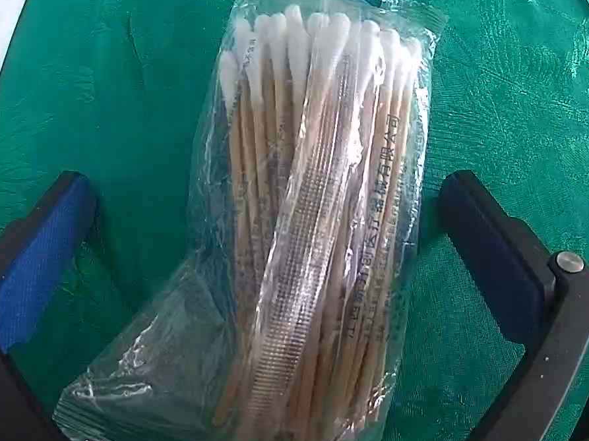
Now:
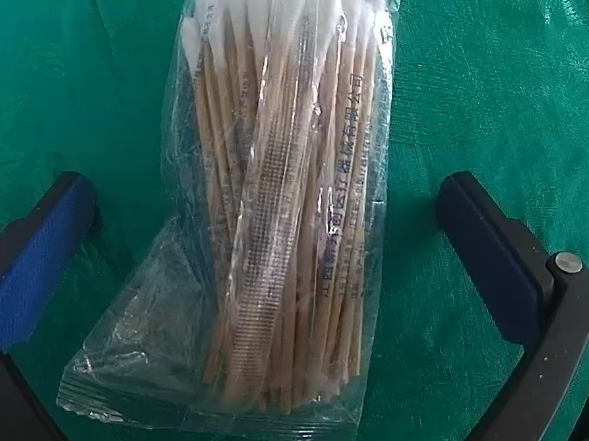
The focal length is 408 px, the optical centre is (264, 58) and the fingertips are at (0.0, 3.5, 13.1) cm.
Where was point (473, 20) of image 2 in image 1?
[503, 72]
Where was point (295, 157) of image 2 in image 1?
[331, 192]
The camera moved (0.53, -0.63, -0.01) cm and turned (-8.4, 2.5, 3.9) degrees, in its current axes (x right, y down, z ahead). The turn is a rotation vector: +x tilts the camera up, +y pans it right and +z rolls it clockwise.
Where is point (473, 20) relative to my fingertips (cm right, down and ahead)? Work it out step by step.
In image 1: (503, 72)
Lens distortion: too large to triangulate
Depth by eye ≈ 13.6 cm
Right of the camera ≈ 7.7 cm
Down from the camera ≈ -1.4 cm
From the fingertips = (right, down, depth) - fingertips = (7.7, -1.4, 13.6) - (0.0, 3.5, 13.1) = (7.7, -4.9, 0.5) cm
If I closed now, would that point be between the fingertips? no
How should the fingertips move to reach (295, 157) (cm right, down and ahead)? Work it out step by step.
In image 1: (331, 192)
Lens distortion: too large to triangulate
Depth by eye ≈ 8.9 cm
Right of the camera = (x - centre x) * depth / focal length = (295 - 264) * 8.9 / 408 = 0.7 cm
Down from the camera = (y - centre y) * depth / focal length = (157 - 58) * 8.9 / 408 = 2.2 cm
From the fingertips = (right, down, depth) - fingertips = (0.7, 2.2, 8.9) - (0.0, 3.5, 13.1) = (0.7, -1.3, -4.2) cm
If I closed now, would that point be between the fingertips? no
